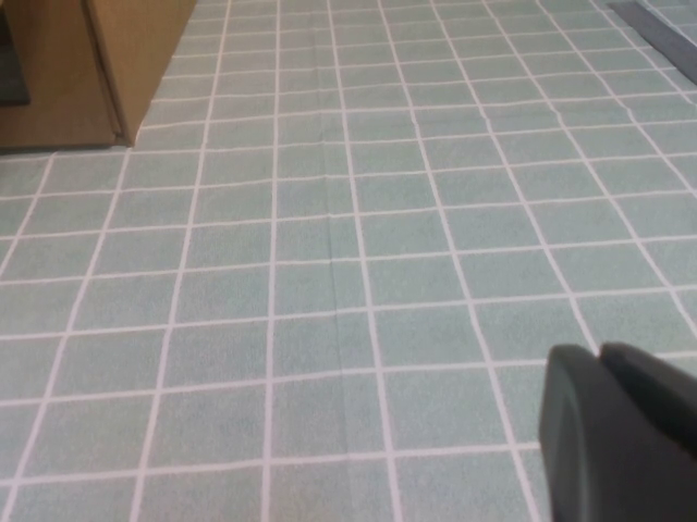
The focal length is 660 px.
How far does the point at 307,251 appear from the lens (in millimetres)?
354

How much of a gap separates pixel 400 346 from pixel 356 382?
0.094 ft

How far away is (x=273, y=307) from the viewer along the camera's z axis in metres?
0.322

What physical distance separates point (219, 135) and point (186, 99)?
64mm

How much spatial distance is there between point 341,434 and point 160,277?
13.6 cm

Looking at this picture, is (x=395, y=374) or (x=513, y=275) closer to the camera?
(x=395, y=374)

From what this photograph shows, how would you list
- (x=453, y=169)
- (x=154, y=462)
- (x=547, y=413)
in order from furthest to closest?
(x=453, y=169)
(x=154, y=462)
(x=547, y=413)

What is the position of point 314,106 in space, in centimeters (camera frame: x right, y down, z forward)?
(-1.9, -12.0, 48.5)

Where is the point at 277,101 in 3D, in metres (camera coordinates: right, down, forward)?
(-0.047, -0.125, 0.493)

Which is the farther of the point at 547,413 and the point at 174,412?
the point at 174,412

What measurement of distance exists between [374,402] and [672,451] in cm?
21.7

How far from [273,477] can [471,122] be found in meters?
0.300

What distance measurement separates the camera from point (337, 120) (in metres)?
0.468

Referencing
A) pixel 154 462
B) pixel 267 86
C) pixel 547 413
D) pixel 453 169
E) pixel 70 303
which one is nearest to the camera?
pixel 547 413

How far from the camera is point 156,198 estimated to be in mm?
397

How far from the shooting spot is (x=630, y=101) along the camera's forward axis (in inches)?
18.71

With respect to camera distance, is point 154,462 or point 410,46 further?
point 410,46

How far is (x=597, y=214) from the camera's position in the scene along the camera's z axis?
372 mm

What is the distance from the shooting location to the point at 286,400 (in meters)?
0.277

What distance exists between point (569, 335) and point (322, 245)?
134mm

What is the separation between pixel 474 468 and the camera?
0.250 metres

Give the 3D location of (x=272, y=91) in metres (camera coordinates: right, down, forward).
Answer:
(-0.051, -0.135, 0.505)

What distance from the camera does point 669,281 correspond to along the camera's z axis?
1.075 feet
